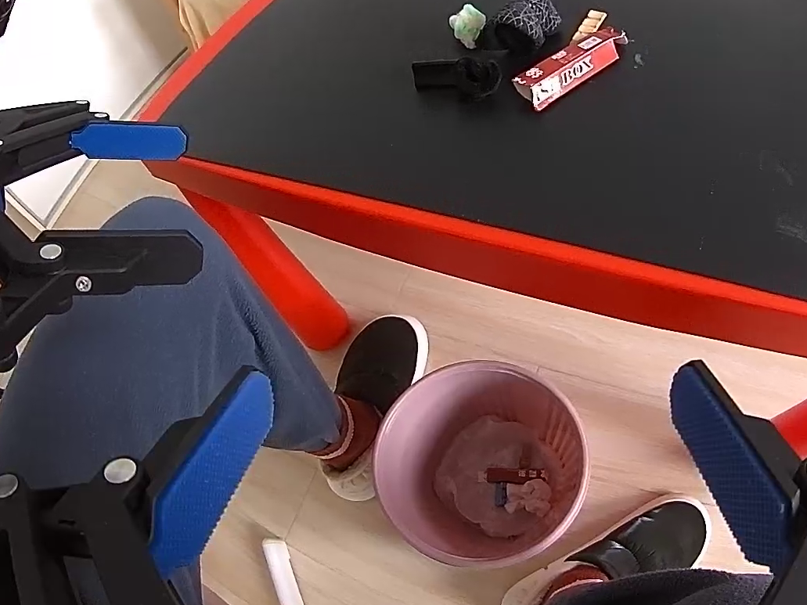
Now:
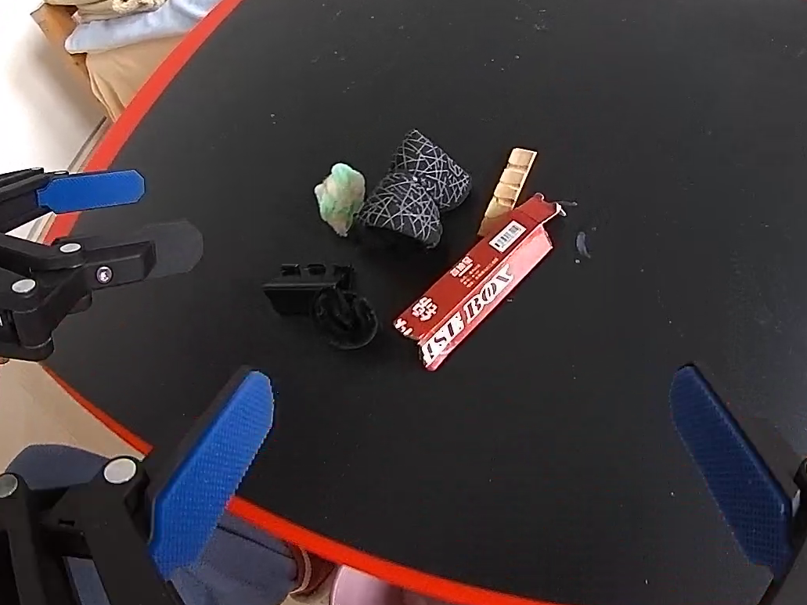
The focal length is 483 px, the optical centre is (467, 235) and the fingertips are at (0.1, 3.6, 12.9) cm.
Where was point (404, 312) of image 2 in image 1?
[519, 74]
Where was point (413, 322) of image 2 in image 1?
[526, 78]
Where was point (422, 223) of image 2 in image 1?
[534, 27]
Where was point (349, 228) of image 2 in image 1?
[476, 38]
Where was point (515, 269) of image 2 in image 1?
[595, 61]
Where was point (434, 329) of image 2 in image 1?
[541, 82]
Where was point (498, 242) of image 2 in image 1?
[584, 44]
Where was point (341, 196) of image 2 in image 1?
[470, 21]
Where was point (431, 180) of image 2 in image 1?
[539, 8]
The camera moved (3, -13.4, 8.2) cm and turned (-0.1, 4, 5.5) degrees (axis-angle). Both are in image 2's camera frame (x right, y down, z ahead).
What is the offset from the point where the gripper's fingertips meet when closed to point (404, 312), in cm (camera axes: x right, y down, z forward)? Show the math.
Match in image 1: (519, 74)
Lens distortion: small
Corrected for the turn = (519, 74) rotated by (0.1, -4, -5.5) degrees = (470, 71)
Parallax in y = 71 - 312 = -241 px
Pixels from centre = 71 - 235 = -164 px
Depth = (focal length * move down - pixels from centre * move ahead) / parallax = (483 * (-13.4) - (-164) * 8.2) / (-241) = (-6472.2 - (-1344.8)) / (-241) = -5127.4 / (-241) = 21.3 cm
Right of the camera = (x - centre x) * depth / focal length = (404 - 467) * 21.3 / 483 = -2.8 cm
Down from the camera = (y - centre y) * depth / focal length = (312 - 235) * 21.3 / 483 = 3.4 cm
From the fingertips = (right, down, depth) - fingertips = (-2.8, 3.4, 21.3) - (0.1, 3.6, 12.9) = (-2.9, -0.2, 8.4) cm
Between the fingers? no
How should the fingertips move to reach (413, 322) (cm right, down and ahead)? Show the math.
Match in image 1: (526, 78)
Lens distortion: small
Corrected for the turn = (526, 78) rotated by (0.1, -4, -5.5) degrees = (477, 75)
Parallax in y = 75 - 322 = -247 px
Pixels from centre = 75 - 235 = -160 px
Depth = (focal length * move down - pixels from centre * move ahead) / parallax = (483 * (-13.4) - (-160) * 8.2) / (-247) = (-6472.2 - (-1312)) / (-247) = -5160.2 / (-247) = 20.9 cm
Right of the camera = (x - centre x) * depth / focal length = (413 - 467) * 20.9 / 483 = -2.3 cm
Down from the camera = (y - centre y) * depth / focal length = (322 - 235) * 20.9 / 483 = 3.8 cm
From the fingertips = (right, down, depth) - fingertips = (-2.3, 3.8, 20.9) - (0.1, 3.6, 12.9) = (-2.4, 0.2, 8.0) cm
Between the fingers? no
